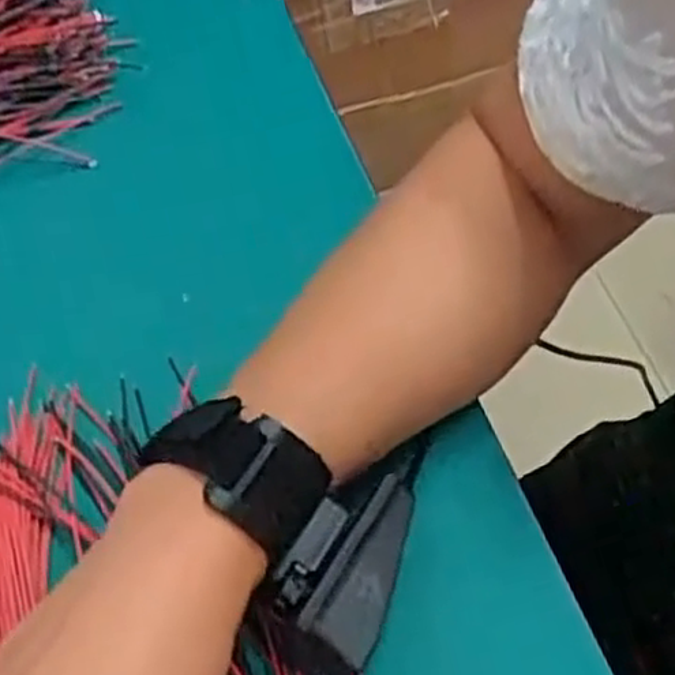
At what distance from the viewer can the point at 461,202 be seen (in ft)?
1.188

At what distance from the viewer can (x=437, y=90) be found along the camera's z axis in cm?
129.9

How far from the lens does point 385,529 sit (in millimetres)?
331

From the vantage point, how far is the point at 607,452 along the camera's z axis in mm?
558

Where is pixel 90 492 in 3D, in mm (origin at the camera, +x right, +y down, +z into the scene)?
(-96, 61, 373)

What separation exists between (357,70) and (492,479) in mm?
924

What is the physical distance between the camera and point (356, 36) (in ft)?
3.952

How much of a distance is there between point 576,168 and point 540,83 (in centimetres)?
3.1

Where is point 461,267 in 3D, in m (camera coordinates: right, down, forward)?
(0.044, -0.024, 0.355)

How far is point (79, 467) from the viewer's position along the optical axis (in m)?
0.379

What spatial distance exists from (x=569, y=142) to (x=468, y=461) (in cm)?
12.6

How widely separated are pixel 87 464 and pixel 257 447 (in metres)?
0.109

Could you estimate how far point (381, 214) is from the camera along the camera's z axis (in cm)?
37.3

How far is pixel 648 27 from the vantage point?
0.285 meters

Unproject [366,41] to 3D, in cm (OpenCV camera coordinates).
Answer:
(3.3, -35.2, 121.4)

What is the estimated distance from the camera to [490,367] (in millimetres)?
375
